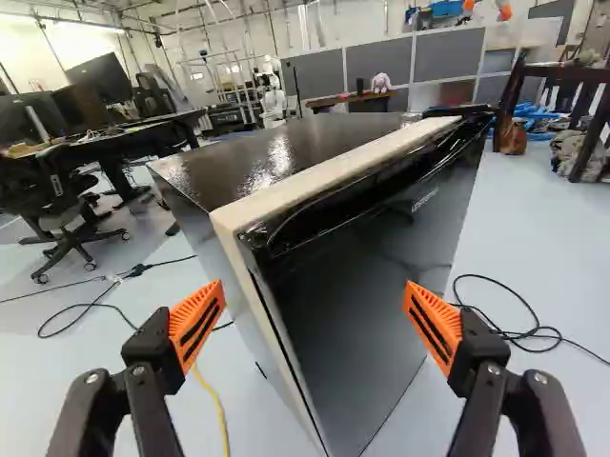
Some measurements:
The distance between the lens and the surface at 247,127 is 200 in.
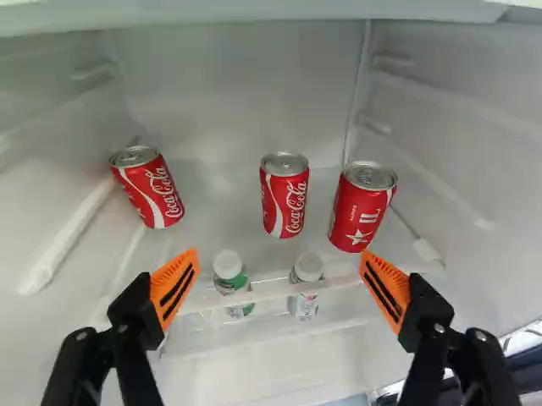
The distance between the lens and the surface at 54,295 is 6 in.
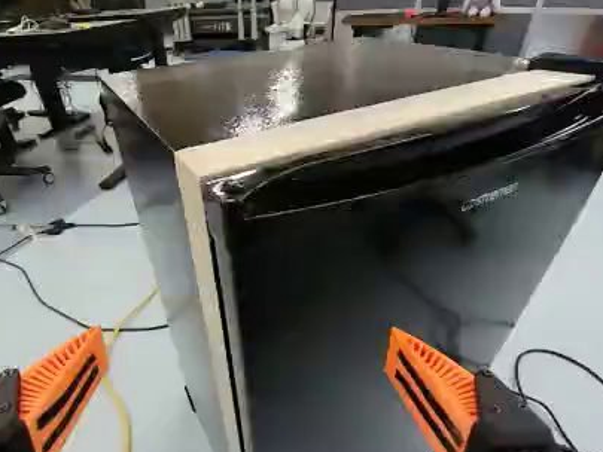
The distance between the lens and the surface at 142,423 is 33 in.
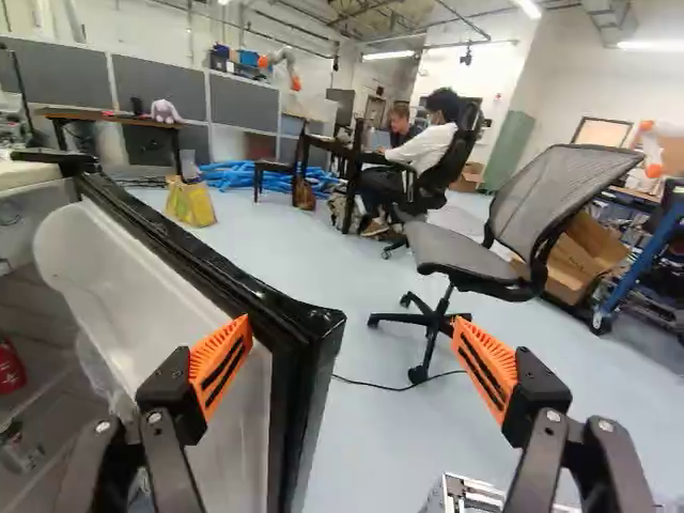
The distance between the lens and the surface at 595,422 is 4 in.
